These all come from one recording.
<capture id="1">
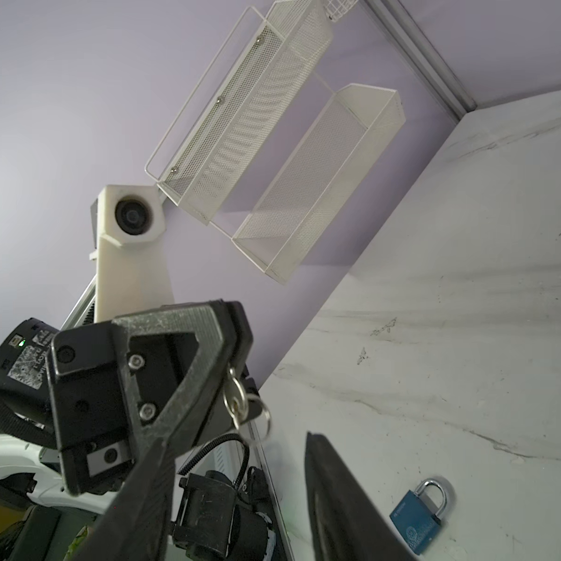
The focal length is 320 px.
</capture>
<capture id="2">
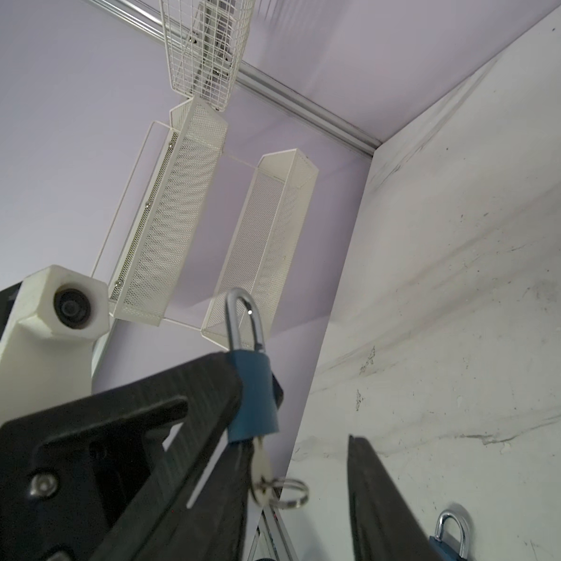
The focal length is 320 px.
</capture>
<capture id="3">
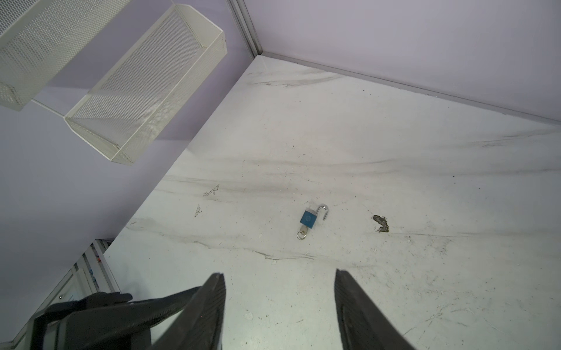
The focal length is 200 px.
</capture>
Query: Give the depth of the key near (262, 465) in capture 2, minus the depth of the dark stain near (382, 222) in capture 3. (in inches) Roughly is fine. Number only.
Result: -10
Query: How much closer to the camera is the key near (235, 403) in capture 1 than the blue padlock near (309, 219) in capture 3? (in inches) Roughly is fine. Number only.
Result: 10
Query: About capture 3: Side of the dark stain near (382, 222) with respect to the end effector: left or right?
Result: right
